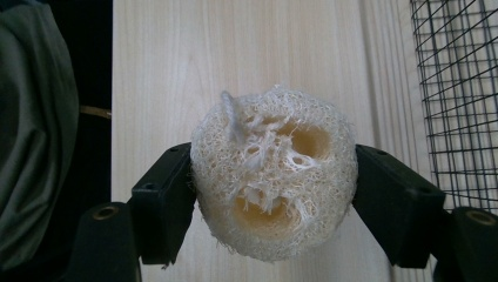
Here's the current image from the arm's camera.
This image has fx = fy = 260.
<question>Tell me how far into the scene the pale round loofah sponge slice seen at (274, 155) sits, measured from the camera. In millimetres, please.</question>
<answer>About 73 millimetres</answer>
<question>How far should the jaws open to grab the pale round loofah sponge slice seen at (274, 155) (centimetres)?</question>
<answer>About 4.9 centimetres</answer>
